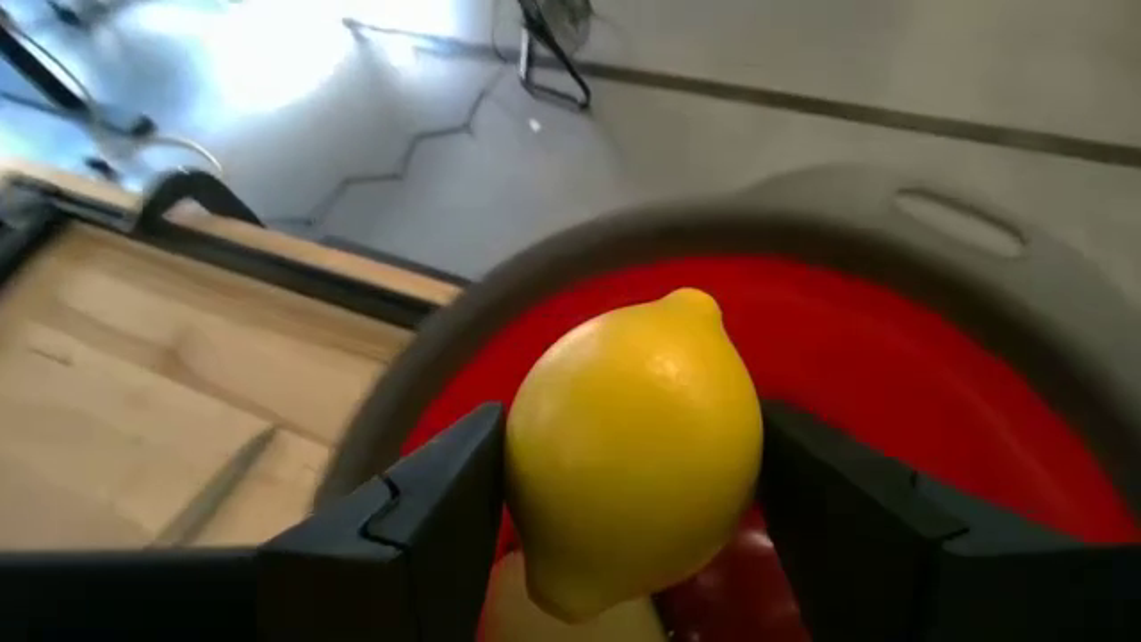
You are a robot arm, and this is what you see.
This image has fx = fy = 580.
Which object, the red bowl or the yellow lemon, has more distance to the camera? The red bowl.
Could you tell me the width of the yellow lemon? 4.2 centimeters.
